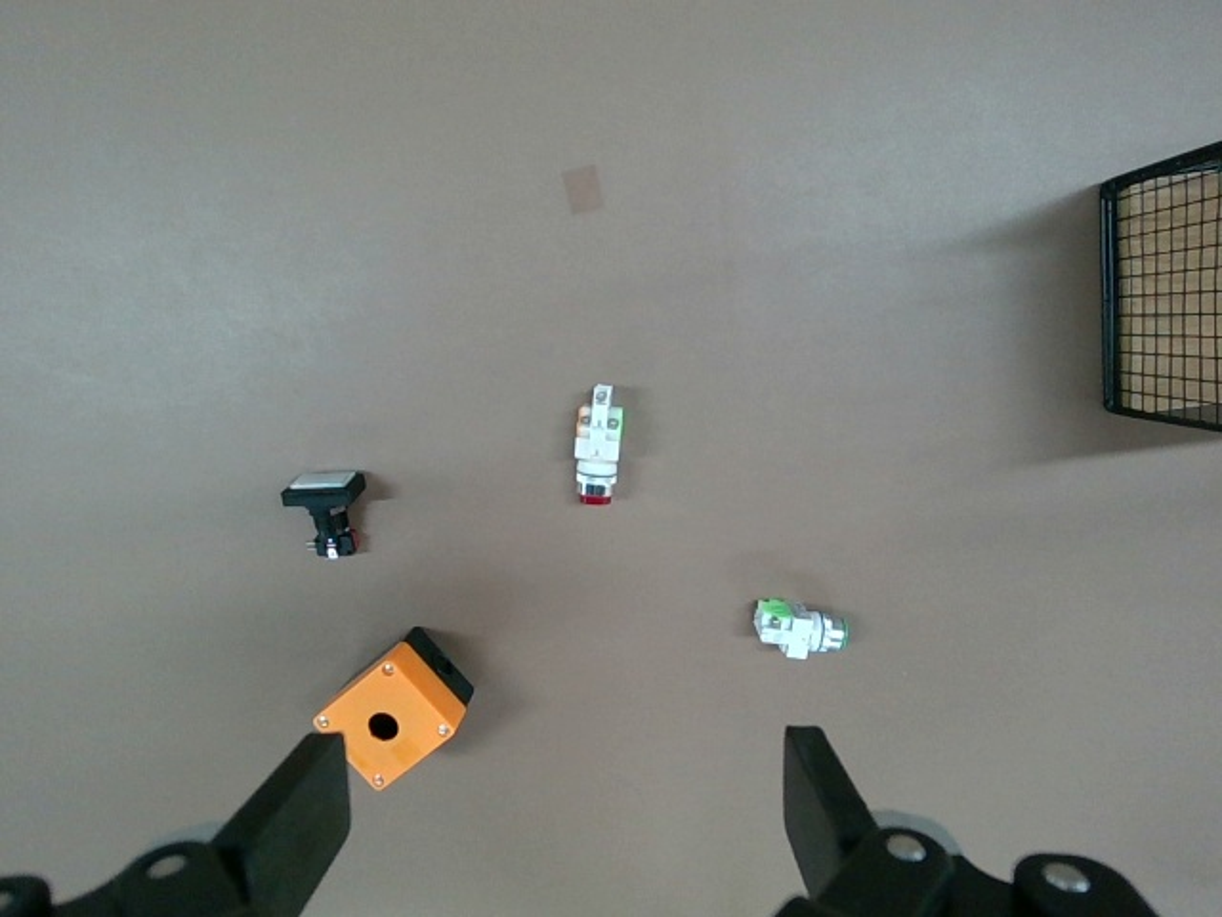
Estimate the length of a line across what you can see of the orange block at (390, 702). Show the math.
Physical size ≈ 7.4 cm
Edges: (365, 672), (433, 752)
Size in the image = √((433 - 365)² + (752 - 672)²) = 105 px
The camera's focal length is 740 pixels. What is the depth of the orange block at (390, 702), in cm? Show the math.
Distance from the camera = focal length × physical size / size in the image = 740 × 7.4 / 105 = 52.2 cm
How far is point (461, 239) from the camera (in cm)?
51.4
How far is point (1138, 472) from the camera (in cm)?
52.4
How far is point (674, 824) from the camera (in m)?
0.594
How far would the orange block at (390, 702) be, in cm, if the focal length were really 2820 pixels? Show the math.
Distance from the camera = focal length × physical size / size in the image = 2820 × 7.4 / 105 = 198.7 cm
